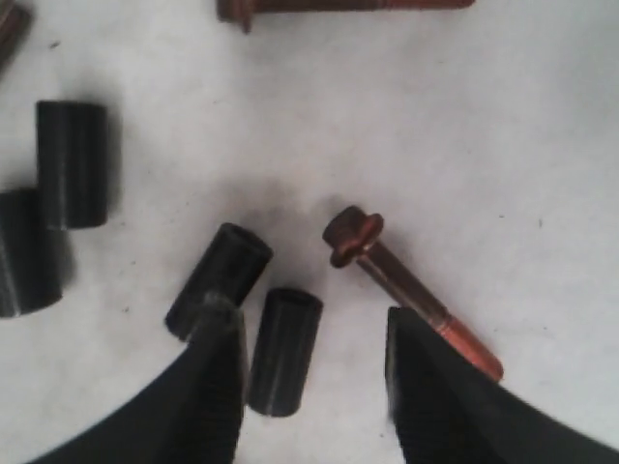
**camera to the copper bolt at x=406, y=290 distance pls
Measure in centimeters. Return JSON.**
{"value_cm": 14.4}

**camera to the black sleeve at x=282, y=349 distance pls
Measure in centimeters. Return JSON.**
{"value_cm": 13.9}

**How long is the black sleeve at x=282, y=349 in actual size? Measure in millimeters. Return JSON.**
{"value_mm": 37}

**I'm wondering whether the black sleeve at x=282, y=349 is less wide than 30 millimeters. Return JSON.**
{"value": true}

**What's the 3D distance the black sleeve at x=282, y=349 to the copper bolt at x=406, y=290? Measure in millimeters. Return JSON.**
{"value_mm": 41}

